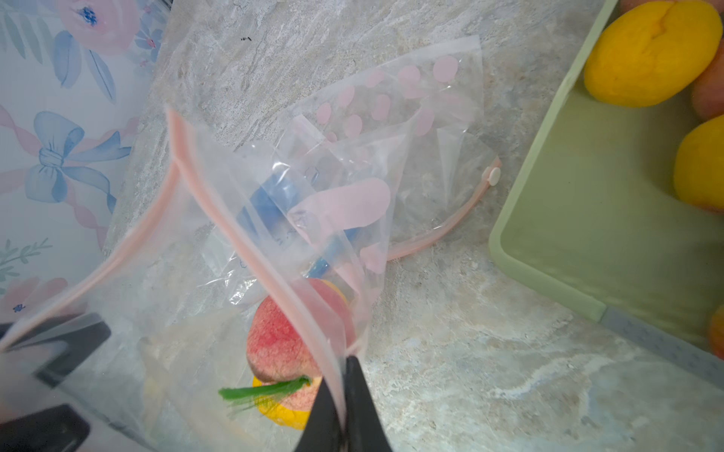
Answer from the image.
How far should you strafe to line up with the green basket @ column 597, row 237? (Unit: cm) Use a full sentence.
The left-right offset of the green basket @ column 597, row 237 with respect to the end effector is 20.9 centimetres right.
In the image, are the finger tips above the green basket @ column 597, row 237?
No.
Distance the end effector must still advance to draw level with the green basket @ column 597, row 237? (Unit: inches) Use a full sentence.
The approach depth from the fingertips to the green basket @ column 597, row 237 is about 4.9 inches.
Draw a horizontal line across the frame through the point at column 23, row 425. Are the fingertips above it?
Yes.
